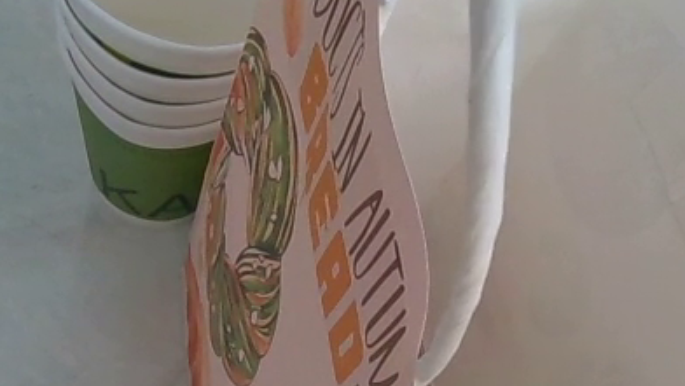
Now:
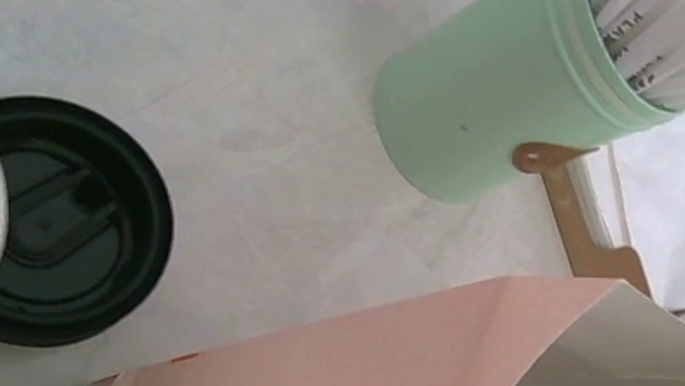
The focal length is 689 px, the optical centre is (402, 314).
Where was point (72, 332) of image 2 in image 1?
hidden
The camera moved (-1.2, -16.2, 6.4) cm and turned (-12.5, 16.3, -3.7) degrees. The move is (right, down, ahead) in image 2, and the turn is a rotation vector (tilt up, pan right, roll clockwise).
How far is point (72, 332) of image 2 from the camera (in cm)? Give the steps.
Match in image 1: hidden, so can't triangulate
Depth ≈ 26.2 cm
